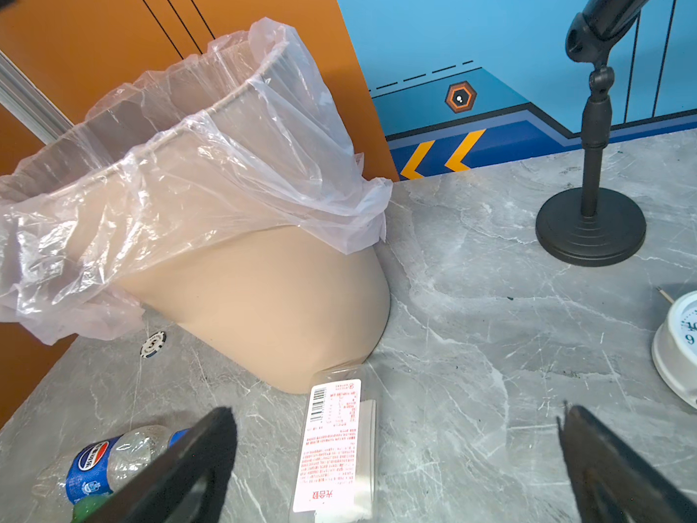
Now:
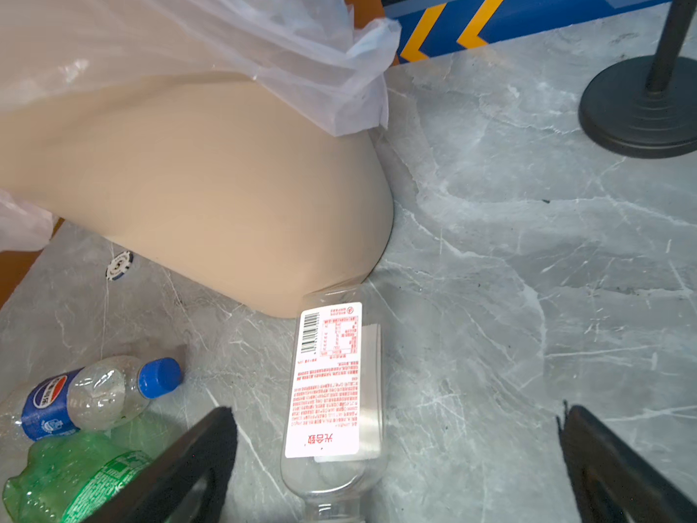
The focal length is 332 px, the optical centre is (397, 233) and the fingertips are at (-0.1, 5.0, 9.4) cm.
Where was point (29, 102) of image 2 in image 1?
[183, 252]
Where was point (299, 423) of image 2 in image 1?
[306, 481]
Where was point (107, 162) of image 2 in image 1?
[203, 277]
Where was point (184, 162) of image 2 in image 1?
[247, 276]
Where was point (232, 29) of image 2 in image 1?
[290, 203]
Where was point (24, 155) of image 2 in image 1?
[161, 275]
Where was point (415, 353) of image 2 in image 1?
[404, 426]
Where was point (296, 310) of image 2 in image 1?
[307, 386]
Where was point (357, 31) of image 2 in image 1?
[364, 185]
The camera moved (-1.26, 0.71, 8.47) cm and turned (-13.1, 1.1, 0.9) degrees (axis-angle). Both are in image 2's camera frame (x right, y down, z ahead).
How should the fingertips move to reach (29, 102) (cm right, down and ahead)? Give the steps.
Same point in image 1: (183, 252)
Lens distortion: small
Without the rotation = (183, 252) rotated by (13.1, -1.1, -0.9) degrees = (171, 179)
Parallax in x = 171 - 29 = 142 px
Pixels from centre = 171 - 397 = -226 px
Depth = (focal length * move right - pixels from centre * move ahead) / parallax = (332 * (-1.26) - (-226) * 8.47) / 142 = (-418.32 - (-1914.22)) / 142 = 1495.9 / 142 = 10.5 cm
Right of the camera ≈ -11.7 cm
Down from the camera ≈ -3.9 cm
Offset = (right, down, depth) - fingertips = (-11.7, -3.9, 10.5) - (-0.1, 5.0, 9.4) = (-11.6, -8.9, 1.1) cm
Between the fingers? no
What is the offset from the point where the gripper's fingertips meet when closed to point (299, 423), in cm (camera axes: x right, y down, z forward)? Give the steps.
Same point in image 1: (306, 481)
Lens distortion: small, but non-square pixels can throw off triangulation
Estimated depth ≈ 22.1 cm
Right of the camera ≈ -6.5 cm
Down from the camera ≈ 11.9 cm
Offset = (right, down, depth) - fingertips = (-6.5, 11.9, 22.1) - (-0.1, 5.0, 9.4) = (-6.4, 6.9, 12.7) cm
Between the fingers? no
